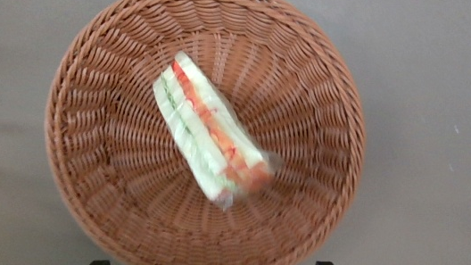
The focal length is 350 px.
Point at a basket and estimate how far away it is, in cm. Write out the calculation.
Position in the image: (88, 70)
Edges: (57, 72), (354, 191)
Span in the image = sqrt((354 - 57)^2 + (191 - 72)^2) = 320 px
True span: about 28.8 cm
Depth = focal length * true span / span in the image = 350 * 28.8 / 320 = 31.5 cm
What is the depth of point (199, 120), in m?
0.273
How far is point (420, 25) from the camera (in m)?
0.331
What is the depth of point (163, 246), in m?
0.376
